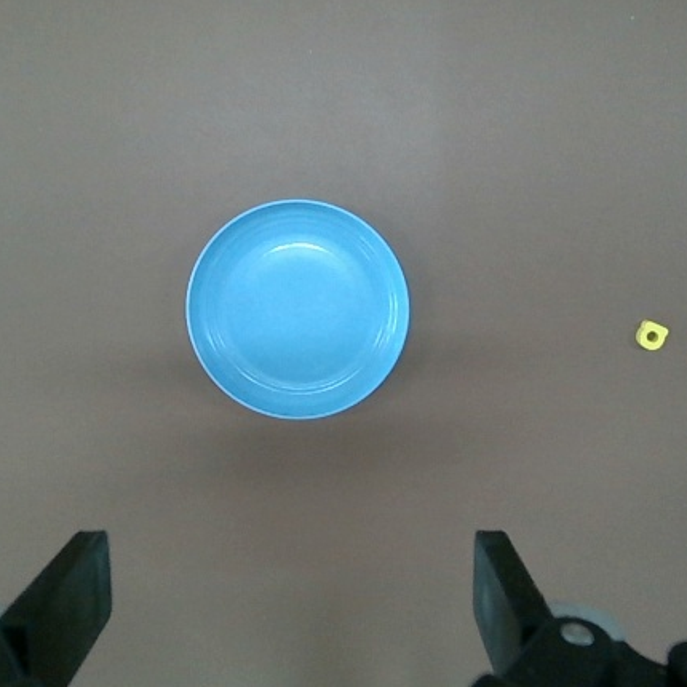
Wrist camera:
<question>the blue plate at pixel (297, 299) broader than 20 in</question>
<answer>nope</answer>
